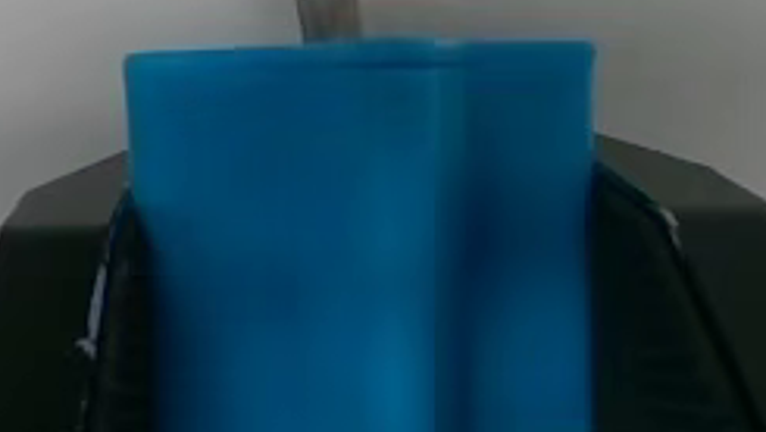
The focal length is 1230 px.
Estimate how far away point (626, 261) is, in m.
0.078
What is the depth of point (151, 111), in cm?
8.2
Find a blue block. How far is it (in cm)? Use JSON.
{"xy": [364, 258], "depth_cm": 7.9}
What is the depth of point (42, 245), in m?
0.075
